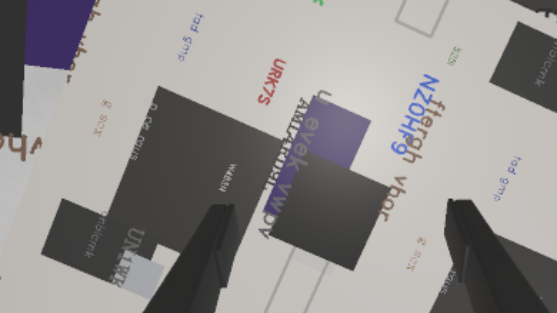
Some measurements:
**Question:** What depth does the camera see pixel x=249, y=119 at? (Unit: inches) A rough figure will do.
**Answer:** ~8 in

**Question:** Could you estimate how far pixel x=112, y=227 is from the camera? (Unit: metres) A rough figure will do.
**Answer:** ~0.20 m

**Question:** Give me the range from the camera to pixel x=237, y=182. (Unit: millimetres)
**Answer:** ~196 mm

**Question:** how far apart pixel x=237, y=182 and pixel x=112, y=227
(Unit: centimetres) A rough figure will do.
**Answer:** ~6 cm

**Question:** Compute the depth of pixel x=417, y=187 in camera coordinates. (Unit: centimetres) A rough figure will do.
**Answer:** ~19 cm

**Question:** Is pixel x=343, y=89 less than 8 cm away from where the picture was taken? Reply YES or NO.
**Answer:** NO

